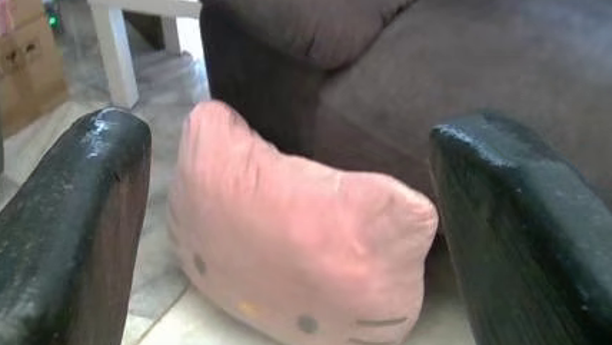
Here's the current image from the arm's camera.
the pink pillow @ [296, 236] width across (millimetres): 397
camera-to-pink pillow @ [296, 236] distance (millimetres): 760
